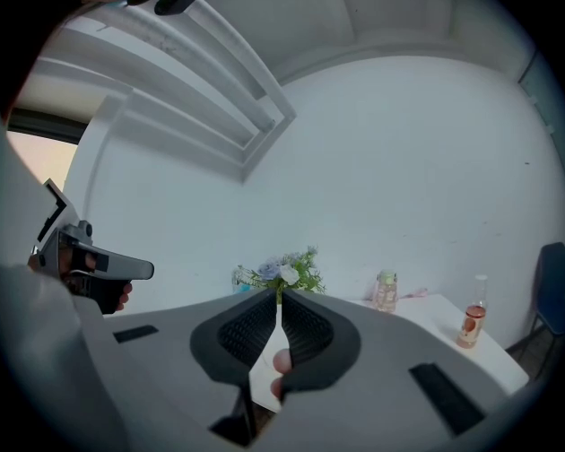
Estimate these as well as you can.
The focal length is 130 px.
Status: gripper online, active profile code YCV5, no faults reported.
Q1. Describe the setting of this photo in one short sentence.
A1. It is an indoor room with plain white walls and a white table.

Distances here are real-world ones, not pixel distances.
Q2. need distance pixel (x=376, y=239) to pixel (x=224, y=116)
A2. ~126.9 centimetres

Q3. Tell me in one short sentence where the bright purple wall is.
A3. There is no bright purple wall; the wall in view is white.

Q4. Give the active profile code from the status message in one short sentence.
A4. The active profile code is YCV5.

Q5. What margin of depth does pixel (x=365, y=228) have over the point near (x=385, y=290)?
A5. ~18.3 centimetres

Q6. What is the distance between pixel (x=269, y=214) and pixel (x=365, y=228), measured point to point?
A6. ~58.8 centimetres

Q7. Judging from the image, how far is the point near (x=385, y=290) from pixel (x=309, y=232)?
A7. ~47.0 centimetres

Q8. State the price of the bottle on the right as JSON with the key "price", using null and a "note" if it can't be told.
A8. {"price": null, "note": "The price can't be told from the photo."}

